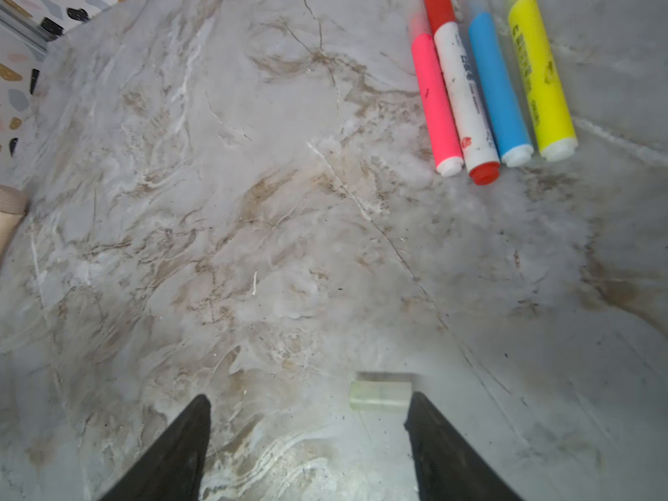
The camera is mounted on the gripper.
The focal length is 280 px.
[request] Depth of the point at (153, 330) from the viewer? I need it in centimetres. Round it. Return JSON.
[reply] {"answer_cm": 25}
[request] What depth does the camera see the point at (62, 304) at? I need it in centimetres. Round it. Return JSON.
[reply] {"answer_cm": 32}
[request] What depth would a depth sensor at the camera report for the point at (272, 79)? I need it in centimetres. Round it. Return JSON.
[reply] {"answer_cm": 26}
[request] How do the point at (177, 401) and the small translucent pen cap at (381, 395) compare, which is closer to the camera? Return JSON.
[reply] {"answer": "small translucent pen cap at (381, 395)"}
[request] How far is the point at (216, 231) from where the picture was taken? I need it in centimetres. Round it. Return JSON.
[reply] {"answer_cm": 25}
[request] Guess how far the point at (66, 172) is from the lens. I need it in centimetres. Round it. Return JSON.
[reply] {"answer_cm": 38}
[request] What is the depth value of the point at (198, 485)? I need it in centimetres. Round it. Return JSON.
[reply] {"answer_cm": 8}
